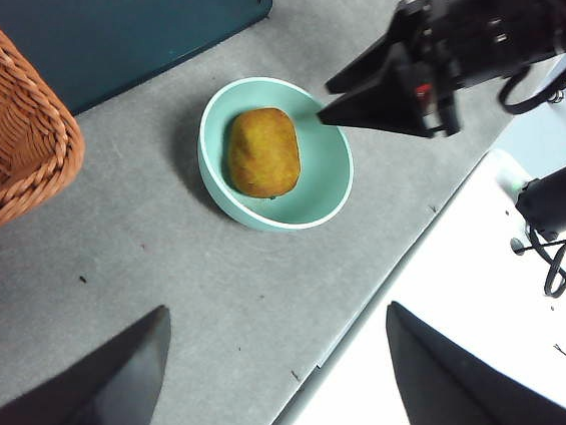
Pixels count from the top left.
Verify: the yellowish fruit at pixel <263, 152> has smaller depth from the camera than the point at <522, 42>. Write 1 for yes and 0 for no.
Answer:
0
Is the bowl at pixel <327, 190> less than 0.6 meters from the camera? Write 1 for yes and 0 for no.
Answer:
1
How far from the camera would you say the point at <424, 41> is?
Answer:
Looks like 29.4 centimeters.
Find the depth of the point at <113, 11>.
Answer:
It's about 36.4 centimeters away.
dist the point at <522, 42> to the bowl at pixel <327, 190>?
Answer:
approx 16.0 centimeters
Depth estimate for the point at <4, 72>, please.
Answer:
It's 25.7 centimeters away.
